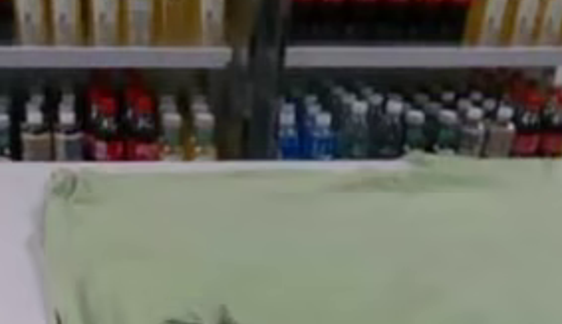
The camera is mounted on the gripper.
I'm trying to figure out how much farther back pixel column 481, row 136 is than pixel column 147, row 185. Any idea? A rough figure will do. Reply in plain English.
1.0 m more distance.

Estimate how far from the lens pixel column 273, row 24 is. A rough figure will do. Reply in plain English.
It's about 1.2 m away.

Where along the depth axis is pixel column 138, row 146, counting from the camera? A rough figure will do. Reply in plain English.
Roughly 1.4 m.

